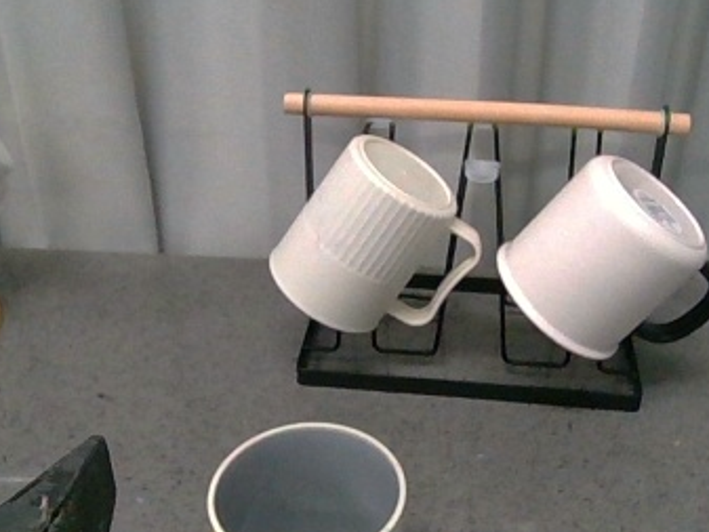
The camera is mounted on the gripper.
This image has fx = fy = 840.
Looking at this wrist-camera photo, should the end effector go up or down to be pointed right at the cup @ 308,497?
Down
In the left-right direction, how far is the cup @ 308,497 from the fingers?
4.0 cm left
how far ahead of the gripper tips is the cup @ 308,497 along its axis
22.2 cm
